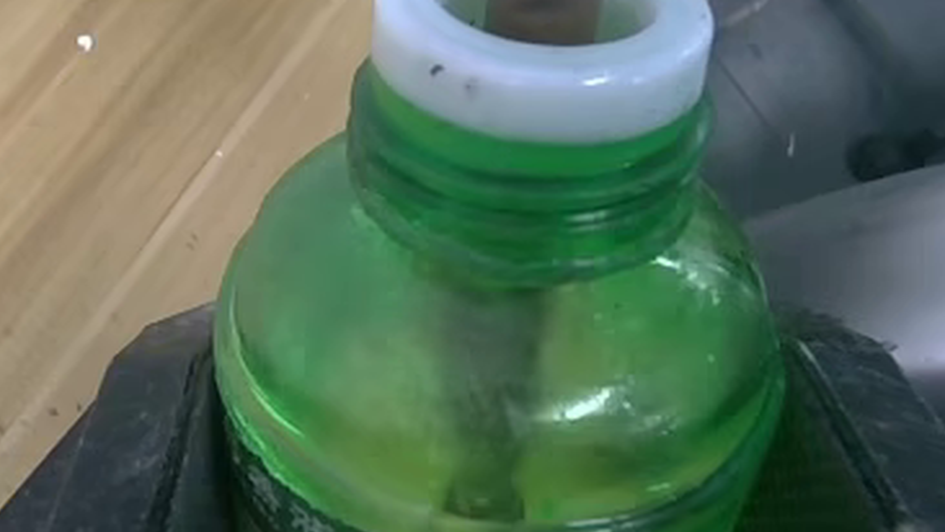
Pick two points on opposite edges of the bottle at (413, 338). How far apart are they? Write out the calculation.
Actual size ≈ 4.0 cm
Endpoints: (217, 368), (764, 287)
Size in the image = √((764 − 217)² + (368 − 287)²) = 553 px
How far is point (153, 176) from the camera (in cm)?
25.9
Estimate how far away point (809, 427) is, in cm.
7.0
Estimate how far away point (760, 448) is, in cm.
7.3
